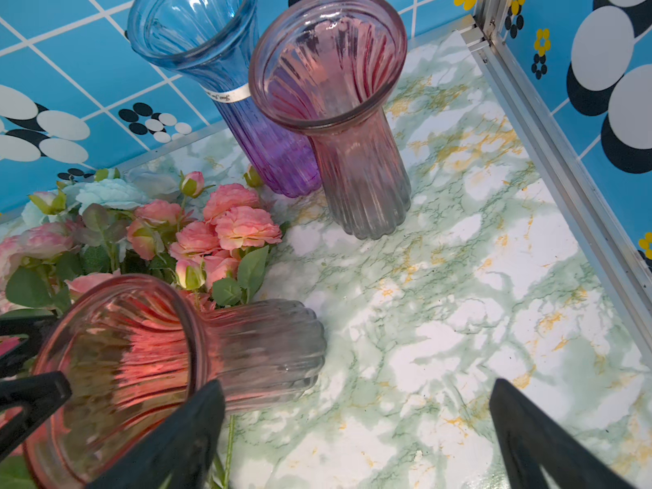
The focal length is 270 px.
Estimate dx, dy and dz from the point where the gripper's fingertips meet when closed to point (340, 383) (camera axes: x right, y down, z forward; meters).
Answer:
(0.009, 0.099, 0.219)

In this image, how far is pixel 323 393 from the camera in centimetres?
31.7

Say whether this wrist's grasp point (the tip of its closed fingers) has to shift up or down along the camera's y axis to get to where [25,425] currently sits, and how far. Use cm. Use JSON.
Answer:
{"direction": "down", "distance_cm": 2.9}

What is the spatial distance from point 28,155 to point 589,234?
0.831 m

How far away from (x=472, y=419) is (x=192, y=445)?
0.288 m

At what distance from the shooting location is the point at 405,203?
11.88 inches

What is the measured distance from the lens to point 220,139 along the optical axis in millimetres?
466

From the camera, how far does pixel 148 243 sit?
1.221 ft

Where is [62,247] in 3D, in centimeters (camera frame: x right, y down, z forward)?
(-30.8, 0.3, 35.2)

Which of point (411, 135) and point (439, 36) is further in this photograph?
point (439, 36)

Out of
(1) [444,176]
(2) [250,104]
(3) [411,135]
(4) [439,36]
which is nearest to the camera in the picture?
(2) [250,104]

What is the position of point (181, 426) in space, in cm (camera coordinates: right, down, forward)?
(-4.1, 4.9, 8.4)

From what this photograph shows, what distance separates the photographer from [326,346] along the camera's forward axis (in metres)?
0.330

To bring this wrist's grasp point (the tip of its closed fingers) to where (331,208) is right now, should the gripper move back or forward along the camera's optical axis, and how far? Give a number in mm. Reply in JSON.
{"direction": "forward", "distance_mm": 212}

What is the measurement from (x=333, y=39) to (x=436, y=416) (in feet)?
1.098

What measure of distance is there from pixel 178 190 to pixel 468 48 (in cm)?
47.9

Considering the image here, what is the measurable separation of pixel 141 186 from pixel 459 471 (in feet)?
1.630

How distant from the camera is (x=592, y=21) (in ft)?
0.935

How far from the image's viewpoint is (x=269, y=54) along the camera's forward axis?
7.10 inches

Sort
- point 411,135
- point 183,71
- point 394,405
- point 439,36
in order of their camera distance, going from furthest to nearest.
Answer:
point 439,36 > point 411,135 > point 394,405 > point 183,71

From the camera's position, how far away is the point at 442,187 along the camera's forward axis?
345 millimetres

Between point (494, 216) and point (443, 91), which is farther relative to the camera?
point (443, 91)

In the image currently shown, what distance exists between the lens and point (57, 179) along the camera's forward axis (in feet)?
1.800

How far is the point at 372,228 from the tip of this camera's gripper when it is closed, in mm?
223

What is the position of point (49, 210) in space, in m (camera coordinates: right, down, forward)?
(-0.369, -0.044, 0.403)

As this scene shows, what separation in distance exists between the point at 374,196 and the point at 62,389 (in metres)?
0.236

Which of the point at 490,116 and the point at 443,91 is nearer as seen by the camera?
the point at 490,116
